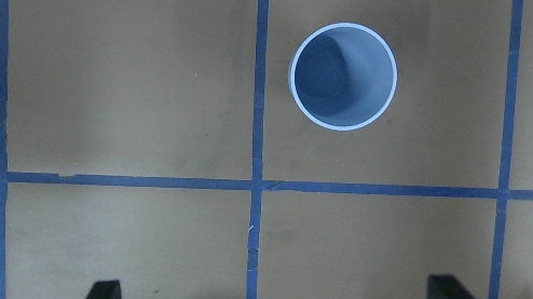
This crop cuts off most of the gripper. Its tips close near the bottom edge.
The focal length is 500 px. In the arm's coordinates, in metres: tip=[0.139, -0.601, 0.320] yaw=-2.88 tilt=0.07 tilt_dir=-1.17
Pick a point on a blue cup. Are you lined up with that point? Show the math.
Blue cup: at (343, 69)
Where the gripper would land: (251, 161)
Offset right in the image: about 0.087 m
Offset up in the image: about 0.085 m
Image right, in the arm's axes = (cos(yaw), sin(yaw)) = (cos(-2.88), sin(-2.88)) = (-0.966, -0.259)
Image up, in the arm's axes = (-sin(yaw), cos(yaw)) = (0.259, -0.966)
Move = offset right * image right + offset up * image up = 0.087 * (-0.966, -0.259) + 0.085 * (0.259, -0.966) = (-0.062, -0.105) m
Target = tip + move = (0.139, -0.601) + (-0.062, -0.105) = (0.077, -0.706) m
Distance to move = sqrt((-0.062)^2 + (-0.105)^2) = 0.122 m
Lined up (within 0.02 m)? 0.122 >= 0.02, so no
